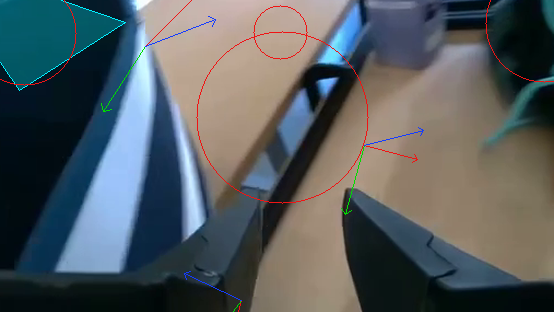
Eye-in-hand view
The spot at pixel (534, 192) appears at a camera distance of 34.8 centimetres.
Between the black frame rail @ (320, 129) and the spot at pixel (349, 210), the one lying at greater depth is the black frame rail @ (320, 129).
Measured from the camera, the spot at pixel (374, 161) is 43.1 centimetres away.
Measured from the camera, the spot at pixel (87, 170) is 12.8 centimetres away.
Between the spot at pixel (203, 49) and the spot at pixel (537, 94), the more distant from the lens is the spot at pixel (203, 49).
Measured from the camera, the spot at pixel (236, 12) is 83.7 centimetres away.
